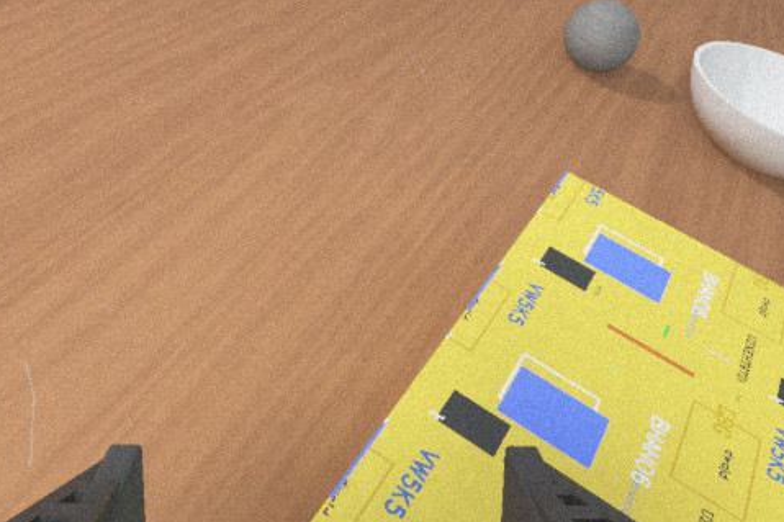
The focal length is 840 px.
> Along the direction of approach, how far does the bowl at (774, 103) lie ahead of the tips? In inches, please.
Still 14.1 in.
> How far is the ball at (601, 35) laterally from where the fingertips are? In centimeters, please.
It comes to 14.7 cm to the right.
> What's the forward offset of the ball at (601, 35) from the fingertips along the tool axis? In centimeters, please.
34.1 cm more.
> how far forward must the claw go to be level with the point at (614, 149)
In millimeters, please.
296 mm ahead.
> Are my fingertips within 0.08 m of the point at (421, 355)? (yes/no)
No
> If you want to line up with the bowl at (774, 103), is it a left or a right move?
From what I can see, right.
